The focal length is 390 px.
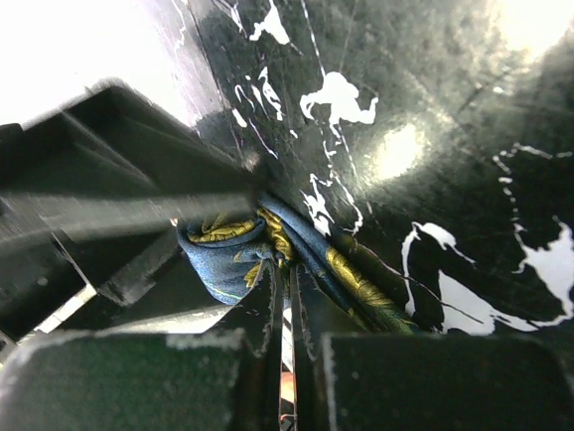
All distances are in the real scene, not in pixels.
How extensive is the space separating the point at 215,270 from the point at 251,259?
0.049 ft

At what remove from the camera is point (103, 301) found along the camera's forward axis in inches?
6.83

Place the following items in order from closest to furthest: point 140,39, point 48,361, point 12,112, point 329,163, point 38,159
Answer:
point 48,361 < point 329,163 < point 38,159 < point 140,39 < point 12,112

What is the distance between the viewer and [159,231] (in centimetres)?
20.0

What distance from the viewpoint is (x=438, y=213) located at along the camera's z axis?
0.065 metres

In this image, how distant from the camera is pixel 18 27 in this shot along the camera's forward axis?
0.581 m

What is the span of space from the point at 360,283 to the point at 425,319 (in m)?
0.022

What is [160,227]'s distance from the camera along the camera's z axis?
7.93 inches

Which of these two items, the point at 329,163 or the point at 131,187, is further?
the point at 131,187

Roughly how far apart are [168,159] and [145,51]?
0.060 metres

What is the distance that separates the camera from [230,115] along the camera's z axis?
123 mm

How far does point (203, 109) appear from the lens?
5.70 inches

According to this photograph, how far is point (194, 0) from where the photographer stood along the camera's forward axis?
0.091m

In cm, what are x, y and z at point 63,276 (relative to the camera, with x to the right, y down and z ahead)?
(-9.9, 2.7, 17.2)

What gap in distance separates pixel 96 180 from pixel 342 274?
0.083m

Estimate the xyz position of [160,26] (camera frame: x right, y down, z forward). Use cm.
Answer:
(-4.1, -6.1, 12.5)

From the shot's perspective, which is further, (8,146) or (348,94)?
(8,146)

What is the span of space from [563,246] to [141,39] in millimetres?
159

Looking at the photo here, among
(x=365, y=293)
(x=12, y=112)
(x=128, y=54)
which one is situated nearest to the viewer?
(x=365, y=293)

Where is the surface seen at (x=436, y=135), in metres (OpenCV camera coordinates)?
(0.021, -0.011, 0.054)

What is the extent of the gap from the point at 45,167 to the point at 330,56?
4.41 inches

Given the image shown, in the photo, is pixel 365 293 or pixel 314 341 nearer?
pixel 314 341

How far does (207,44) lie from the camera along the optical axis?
0.102m
